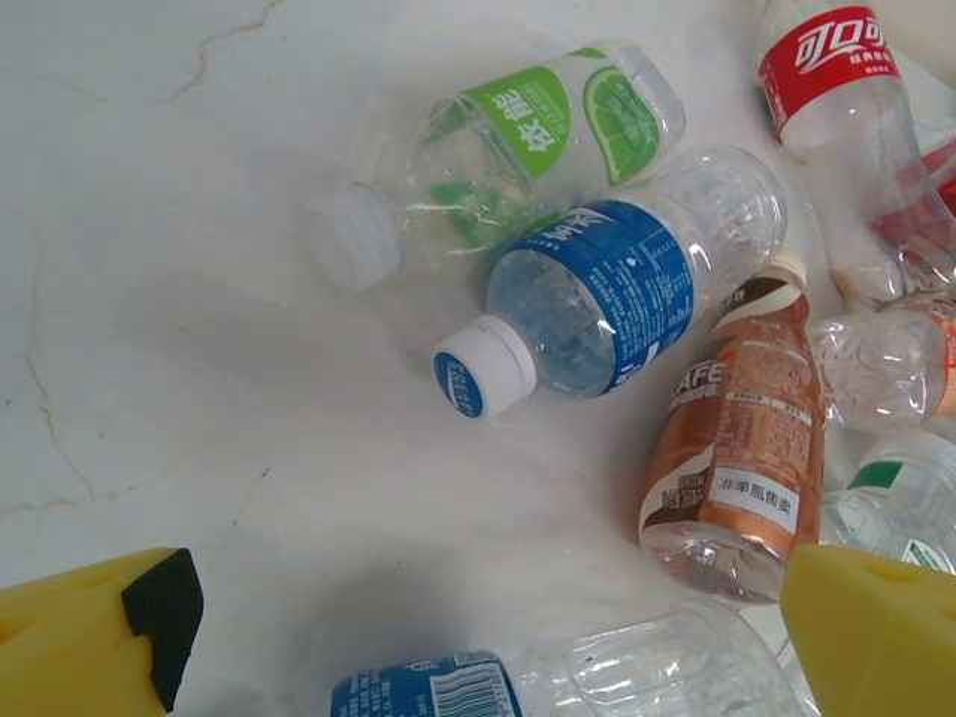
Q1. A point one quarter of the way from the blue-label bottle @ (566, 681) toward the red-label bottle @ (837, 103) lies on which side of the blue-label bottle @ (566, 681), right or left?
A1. right

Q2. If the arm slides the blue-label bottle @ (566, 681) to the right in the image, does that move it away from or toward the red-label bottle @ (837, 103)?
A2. toward

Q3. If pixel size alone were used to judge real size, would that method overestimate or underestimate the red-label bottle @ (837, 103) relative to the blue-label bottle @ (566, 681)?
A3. underestimate

